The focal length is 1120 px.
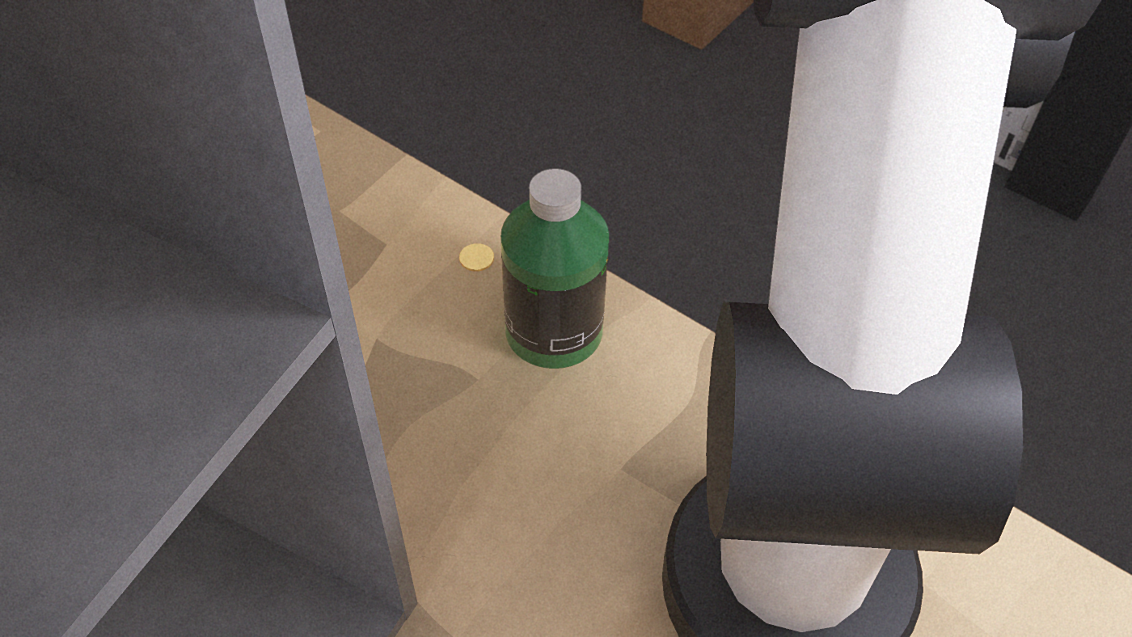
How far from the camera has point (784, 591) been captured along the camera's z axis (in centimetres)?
56.0

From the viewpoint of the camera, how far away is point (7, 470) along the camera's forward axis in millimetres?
369

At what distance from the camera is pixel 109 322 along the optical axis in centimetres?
40.7

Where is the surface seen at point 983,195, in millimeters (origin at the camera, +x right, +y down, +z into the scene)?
(166, -49, 446)

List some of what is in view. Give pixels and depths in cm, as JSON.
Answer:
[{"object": "coin", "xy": [476, 257], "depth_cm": 79.1}]

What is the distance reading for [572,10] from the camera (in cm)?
205.3

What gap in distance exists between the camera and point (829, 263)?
44.8 cm

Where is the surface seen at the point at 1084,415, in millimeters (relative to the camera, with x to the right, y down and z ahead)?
(706, 131, 1524)

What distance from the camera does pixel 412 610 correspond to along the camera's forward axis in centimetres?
63.1

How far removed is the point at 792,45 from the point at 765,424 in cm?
166.5

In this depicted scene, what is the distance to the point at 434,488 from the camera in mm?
680

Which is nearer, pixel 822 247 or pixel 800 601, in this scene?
pixel 822 247

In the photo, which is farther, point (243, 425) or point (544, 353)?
point (544, 353)

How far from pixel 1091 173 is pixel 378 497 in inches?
58.03

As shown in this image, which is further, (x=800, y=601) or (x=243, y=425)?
(x=800, y=601)

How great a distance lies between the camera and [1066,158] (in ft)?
5.515

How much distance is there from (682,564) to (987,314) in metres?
1.164

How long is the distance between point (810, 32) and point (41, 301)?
1.012ft
